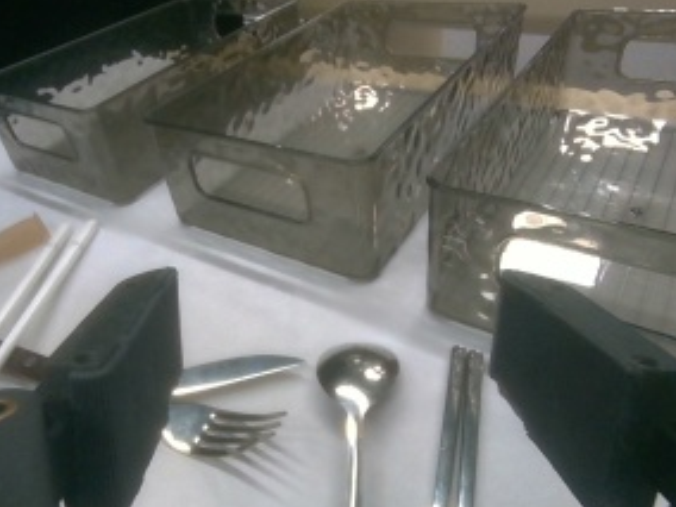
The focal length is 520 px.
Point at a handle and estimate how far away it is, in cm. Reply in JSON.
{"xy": [24, 234], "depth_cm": 35.1}
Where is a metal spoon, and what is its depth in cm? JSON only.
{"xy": [358, 367], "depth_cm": 23.8}
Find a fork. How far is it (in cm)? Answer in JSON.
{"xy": [208, 432], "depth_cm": 22.3}
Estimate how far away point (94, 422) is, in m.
0.065
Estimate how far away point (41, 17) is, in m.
0.583
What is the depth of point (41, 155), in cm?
40.8
